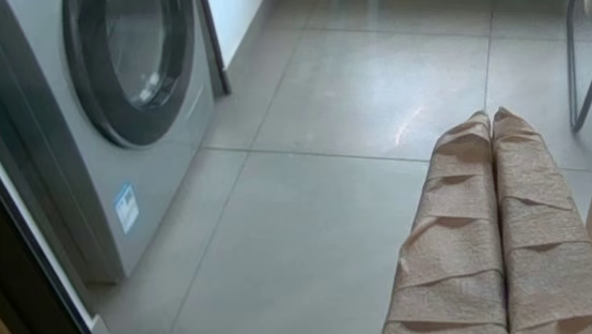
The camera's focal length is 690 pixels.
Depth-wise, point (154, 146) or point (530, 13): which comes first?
point (154, 146)
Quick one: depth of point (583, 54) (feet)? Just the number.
5.5
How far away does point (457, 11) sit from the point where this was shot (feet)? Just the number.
6.2
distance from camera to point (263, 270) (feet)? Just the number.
4.7
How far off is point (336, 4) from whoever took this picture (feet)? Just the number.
6.5
